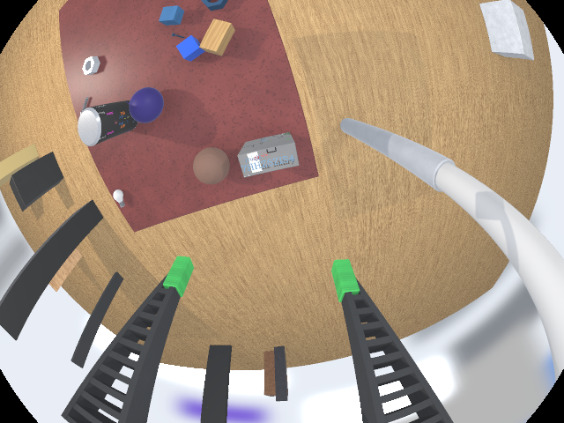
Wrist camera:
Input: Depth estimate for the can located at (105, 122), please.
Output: 206 mm
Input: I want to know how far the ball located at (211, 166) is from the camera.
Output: 306 mm
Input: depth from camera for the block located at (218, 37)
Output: 216 mm
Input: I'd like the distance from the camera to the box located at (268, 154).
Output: 271 mm
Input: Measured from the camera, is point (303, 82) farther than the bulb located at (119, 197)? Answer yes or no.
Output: yes
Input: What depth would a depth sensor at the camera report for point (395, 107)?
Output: 958 mm
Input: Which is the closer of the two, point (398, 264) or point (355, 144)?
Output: point (355, 144)
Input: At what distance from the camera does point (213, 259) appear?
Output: 1511 mm
